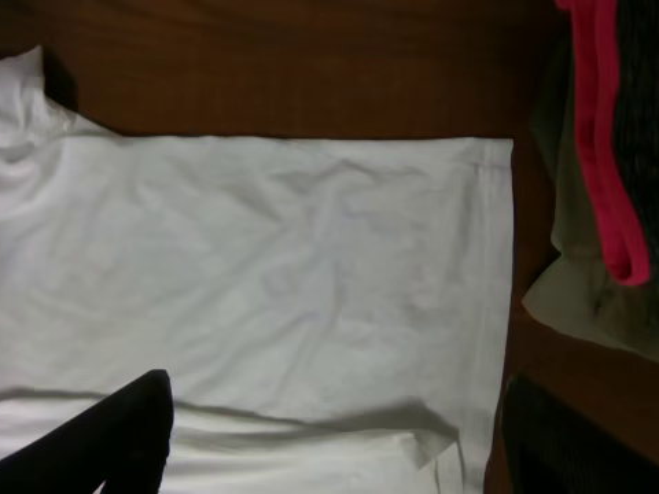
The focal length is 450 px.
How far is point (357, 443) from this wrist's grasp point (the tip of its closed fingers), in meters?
0.268

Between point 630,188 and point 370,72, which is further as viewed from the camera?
point 370,72

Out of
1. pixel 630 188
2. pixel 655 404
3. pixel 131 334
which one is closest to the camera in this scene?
pixel 630 188

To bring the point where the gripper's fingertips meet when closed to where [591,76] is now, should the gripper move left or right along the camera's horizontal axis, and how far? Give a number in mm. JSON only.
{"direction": "right", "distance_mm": 145}

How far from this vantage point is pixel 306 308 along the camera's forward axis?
1.155 ft

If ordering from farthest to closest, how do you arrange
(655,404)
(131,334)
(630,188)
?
(131,334)
(655,404)
(630,188)

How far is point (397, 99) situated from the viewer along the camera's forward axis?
1.147ft

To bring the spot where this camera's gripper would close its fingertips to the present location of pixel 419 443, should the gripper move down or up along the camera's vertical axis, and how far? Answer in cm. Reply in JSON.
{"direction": "down", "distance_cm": 11.2}

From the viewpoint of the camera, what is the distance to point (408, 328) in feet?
1.106

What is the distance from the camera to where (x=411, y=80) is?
34.8 centimetres

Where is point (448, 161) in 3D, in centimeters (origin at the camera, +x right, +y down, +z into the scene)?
(9.1, -6.6, 33.9)

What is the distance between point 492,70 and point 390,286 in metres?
0.183

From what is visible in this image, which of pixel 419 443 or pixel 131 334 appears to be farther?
pixel 131 334

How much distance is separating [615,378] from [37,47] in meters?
0.559

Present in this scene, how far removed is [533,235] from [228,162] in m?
0.247

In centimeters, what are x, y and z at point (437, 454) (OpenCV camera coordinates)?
(8.0, 15.4, 32.7)

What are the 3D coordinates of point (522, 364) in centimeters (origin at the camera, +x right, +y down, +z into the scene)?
(14.1, 8.6, 32.1)

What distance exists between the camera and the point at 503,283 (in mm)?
326

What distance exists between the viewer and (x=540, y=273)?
1.057 ft

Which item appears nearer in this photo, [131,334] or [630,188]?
[630,188]

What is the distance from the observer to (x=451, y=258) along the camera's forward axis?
33.4 centimetres

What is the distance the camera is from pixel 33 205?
40.4 cm

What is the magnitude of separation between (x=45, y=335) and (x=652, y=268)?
0.456 m

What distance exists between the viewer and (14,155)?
0.411 metres

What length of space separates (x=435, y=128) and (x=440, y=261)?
0.103m

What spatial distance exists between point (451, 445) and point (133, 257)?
0.297m

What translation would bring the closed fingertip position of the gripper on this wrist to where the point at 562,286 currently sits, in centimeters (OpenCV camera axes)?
(14.9, -0.9, 19.0)
